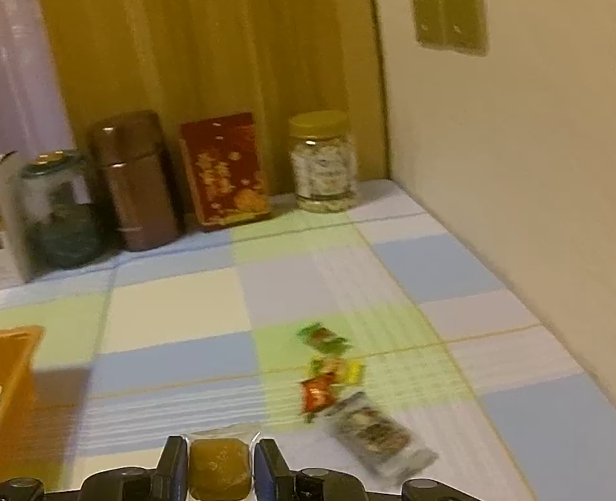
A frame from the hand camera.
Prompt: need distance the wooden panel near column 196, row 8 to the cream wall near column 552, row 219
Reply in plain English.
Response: About 0.565 metres, straight-line.

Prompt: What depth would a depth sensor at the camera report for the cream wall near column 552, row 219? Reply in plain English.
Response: Approximately 0.443 metres.

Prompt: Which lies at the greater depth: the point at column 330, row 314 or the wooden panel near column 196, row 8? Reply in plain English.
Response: The farther one is the wooden panel near column 196, row 8.

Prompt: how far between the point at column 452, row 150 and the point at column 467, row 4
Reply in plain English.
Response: About 0.199 metres, straight-line.

